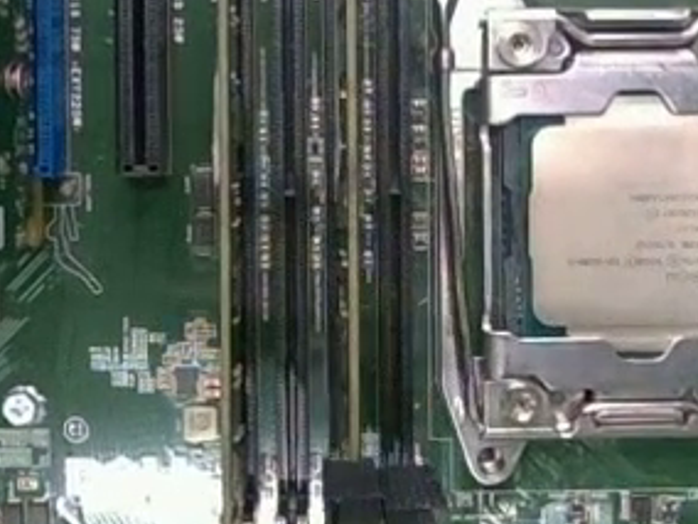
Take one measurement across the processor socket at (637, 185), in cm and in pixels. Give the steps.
Physical size ≈ 8.2 cm
Endpoints: (637, 11), (637, 434)
Size in pixels = 434 - 11 = 423 px
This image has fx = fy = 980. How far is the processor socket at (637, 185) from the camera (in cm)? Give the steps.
Depth = focal length × physical size / size in pixels = 980 × 8.2 / 423 = 19.0 cm
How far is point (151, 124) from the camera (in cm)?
18.6
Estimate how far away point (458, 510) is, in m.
0.193
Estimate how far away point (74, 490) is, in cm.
19.4
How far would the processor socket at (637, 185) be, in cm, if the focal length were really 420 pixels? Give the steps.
Depth = focal length × physical size / size in pixels = 420 × 8.2 / 423 = 8.1 cm
